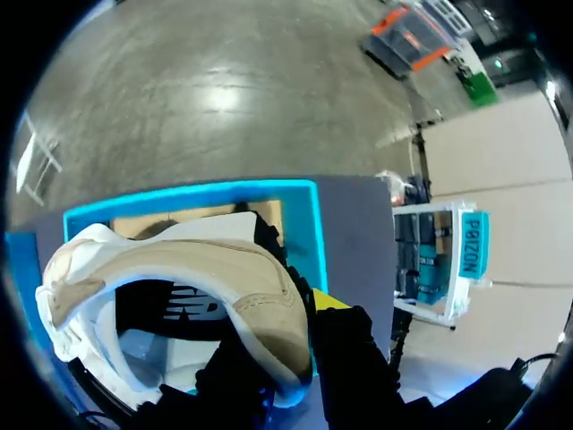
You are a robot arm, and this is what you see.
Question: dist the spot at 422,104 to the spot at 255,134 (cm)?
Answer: Around 268.5 cm.

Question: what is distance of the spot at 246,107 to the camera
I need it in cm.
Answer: Around 109.9 cm.

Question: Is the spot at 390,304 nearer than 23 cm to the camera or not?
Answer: No.

